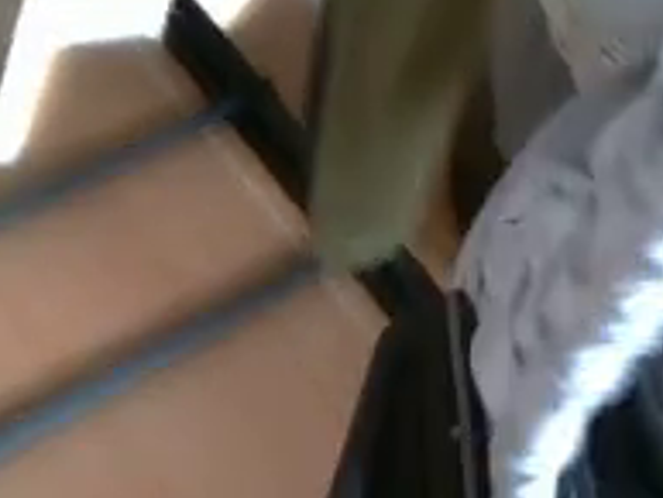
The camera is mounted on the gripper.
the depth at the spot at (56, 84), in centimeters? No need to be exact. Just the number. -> 100
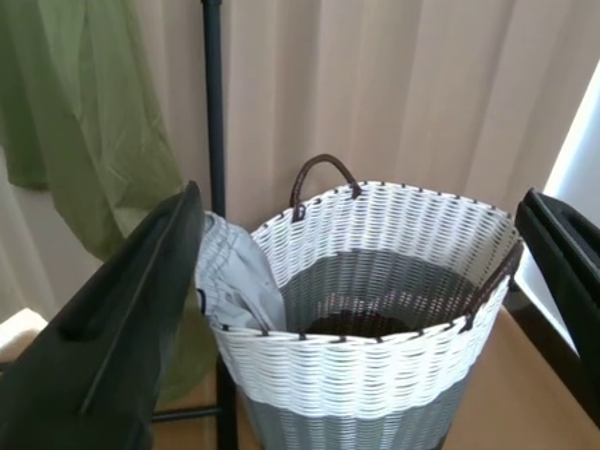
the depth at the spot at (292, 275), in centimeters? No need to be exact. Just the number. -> 78
